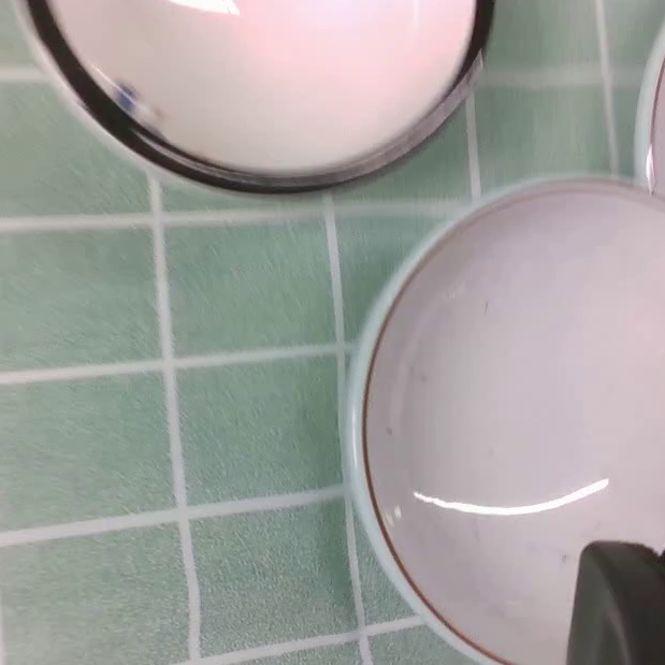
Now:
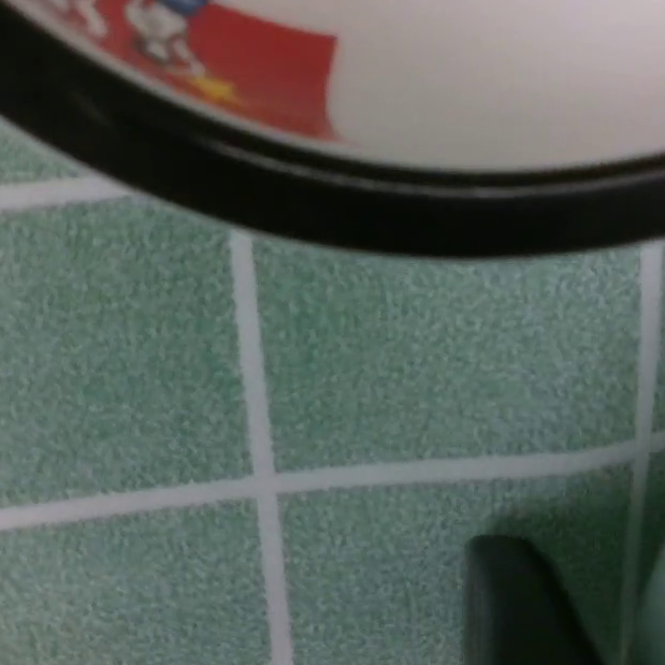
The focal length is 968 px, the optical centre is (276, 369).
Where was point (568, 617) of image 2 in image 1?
on the gripper
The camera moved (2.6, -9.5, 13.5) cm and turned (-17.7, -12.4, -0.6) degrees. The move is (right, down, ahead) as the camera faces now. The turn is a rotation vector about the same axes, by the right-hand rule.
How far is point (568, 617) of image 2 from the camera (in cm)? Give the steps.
In image 1: it moves with the camera, so can't triangulate
Depth by eye ~ 9.7 cm
